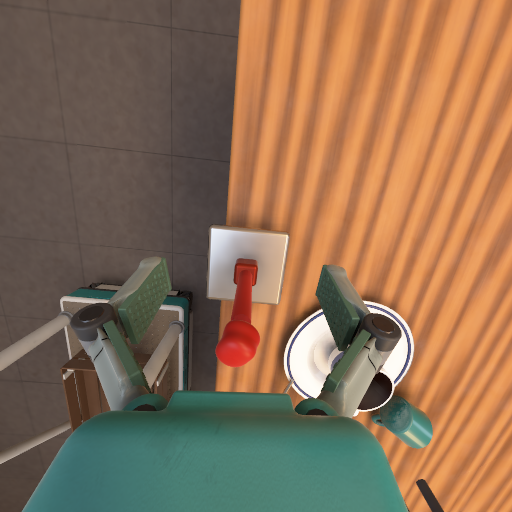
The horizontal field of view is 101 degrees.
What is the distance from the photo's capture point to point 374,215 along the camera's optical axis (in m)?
0.373

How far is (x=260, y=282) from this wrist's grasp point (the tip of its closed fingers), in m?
0.214

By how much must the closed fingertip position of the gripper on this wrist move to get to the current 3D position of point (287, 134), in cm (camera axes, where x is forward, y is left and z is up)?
(20.0, -5.8, 20.8)

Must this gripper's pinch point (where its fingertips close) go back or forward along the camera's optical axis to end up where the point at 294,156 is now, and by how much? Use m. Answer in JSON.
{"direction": "forward", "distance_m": 0.209}

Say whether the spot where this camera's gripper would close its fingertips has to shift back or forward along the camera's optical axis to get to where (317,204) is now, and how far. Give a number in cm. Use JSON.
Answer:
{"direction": "forward", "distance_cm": 23.1}

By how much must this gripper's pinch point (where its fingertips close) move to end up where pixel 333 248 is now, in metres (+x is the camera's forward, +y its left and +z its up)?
(0.254, -0.152, 0.027)

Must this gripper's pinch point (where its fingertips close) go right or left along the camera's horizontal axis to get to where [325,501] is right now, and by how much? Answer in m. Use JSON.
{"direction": "right", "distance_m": 0.020}

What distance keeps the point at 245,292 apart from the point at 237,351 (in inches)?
3.43

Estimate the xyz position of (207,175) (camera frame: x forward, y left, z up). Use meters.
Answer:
(1.052, 0.245, 0.406)

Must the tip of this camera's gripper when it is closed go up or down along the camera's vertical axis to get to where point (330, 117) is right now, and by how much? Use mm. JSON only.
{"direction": "up", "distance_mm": 232}

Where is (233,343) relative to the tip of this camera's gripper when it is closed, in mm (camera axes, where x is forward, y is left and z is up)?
(16, 9, -51)

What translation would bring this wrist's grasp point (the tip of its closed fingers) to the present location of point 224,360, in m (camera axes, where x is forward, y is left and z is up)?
(0.021, 0.016, -0.066)

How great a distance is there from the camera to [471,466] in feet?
1.846

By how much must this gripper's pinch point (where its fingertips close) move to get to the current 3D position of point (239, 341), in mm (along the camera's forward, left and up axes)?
(17, 5, -50)

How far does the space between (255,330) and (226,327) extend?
23mm

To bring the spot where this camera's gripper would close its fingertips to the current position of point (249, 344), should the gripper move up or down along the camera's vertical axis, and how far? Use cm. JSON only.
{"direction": "down", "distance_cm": 5.3}

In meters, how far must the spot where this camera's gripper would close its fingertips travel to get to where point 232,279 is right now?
0.213

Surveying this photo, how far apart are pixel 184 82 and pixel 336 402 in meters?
1.255

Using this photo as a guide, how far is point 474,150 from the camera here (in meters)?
0.345

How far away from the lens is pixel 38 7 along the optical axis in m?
0.865
